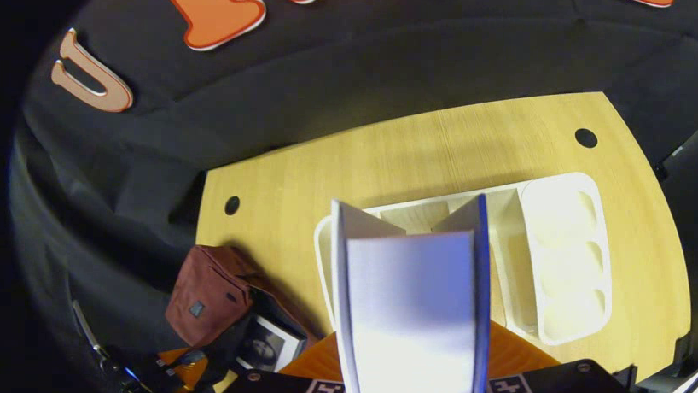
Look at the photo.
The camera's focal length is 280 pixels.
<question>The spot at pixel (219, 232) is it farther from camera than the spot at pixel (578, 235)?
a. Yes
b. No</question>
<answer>a. Yes</answer>
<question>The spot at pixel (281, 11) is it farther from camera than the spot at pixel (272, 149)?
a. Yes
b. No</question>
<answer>b. No</answer>
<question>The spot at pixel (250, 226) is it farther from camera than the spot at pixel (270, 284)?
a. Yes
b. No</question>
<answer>a. Yes</answer>
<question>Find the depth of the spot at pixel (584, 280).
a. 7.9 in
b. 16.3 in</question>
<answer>a. 7.9 in</answer>
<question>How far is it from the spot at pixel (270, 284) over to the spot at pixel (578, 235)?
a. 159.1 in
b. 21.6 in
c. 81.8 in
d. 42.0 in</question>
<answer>b. 21.6 in</answer>
